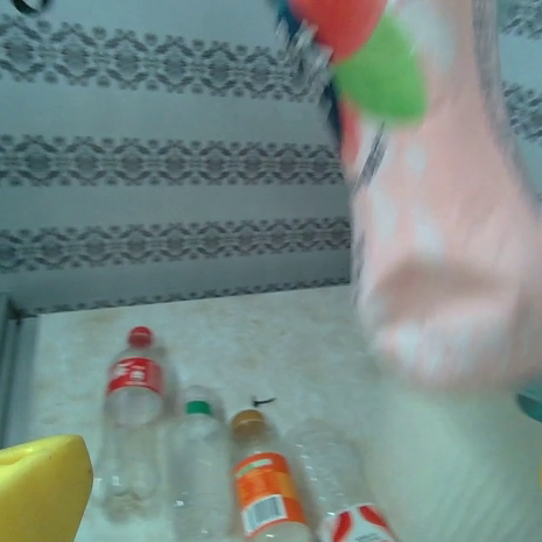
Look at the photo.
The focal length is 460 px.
Test: the orange-label bottle at x=265, y=488 width greater than 1.1 inches? (Y/N) Y
Distance of the red-and-white label at x=358, y=533 relative to the orange-label bottle at x=265, y=488? Use a full sentence. The estimated distance from the red-and-white label at x=358, y=533 to the orange-label bottle at x=265, y=488 is 3.5 inches.
